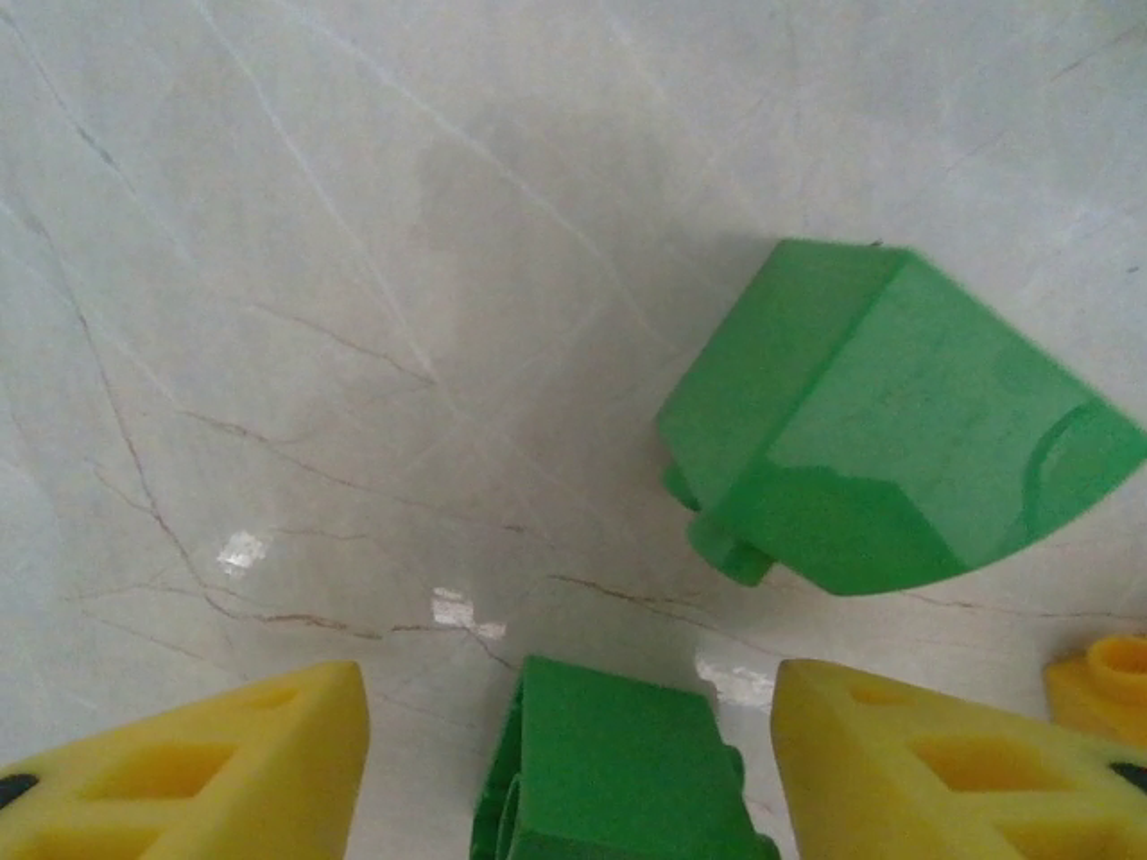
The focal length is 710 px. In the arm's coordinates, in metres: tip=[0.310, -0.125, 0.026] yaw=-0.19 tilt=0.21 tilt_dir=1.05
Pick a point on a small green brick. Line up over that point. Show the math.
Small green brick: at (612, 771)
Where the gripper would land: (569, 698)
Gap right in the picture ~ 0.004 m
Gap up in the picture ~ -0.004 m
Picture right, in the arm's axes = (cos(yaw), sin(yaw)) = (cos(-0.19), sin(-0.19)) = (0.982, -0.189)
Picture up, in the arm's axes = (-sin(yaw), cos(yaw)) = (0.189, 0.982)
Move = gap right * picture right + gap up * picture up = 0.004 * (0.982, -0.189) + (-0.004) * (0.189, 0.982) = (0.003, -0.005) m
Target = tip + move = (0.310, -0.125) + (0.003, -0.005) = (0.313, -0.130) m
Length of the move = sqrt(0.003**2 + (-0.005)**2) = 0.006 m
Lined up to begin with (within 0.02 m)? 0.006 < 0.02, so yes
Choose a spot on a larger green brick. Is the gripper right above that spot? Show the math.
Larger green brick: at (896, 421)
Where the gripper would land: (569, 698)
Gap right in the picture ~ 0.027 m
Gap up in the picture ~ 0.042 m
Picture right, in the arm's axes = (cos(yaw), sin(yaw)) = (cos(-0.19), sin(-0.19)) = (0.982, -0.189)
Picture up, in the arm's axes = (-sin(yaw), cos(yaw)) = (0.189, 0.982)
Move = gap right * picture right + gap up * picture up = 0.027 * (0.982, -0.189) + 0.042 * (0.189, 0.982) = (0.034, 0.036) m
Target = tip + move = (0.310, -0.125) + (0.034, 0.036) = (0.344, -0.089) m
Length of the move = sqrt(0.034**2 + 0.036**2) = 0.050 m
Lined up (within 0.02 m)? 0.050 >= 0.02, so no
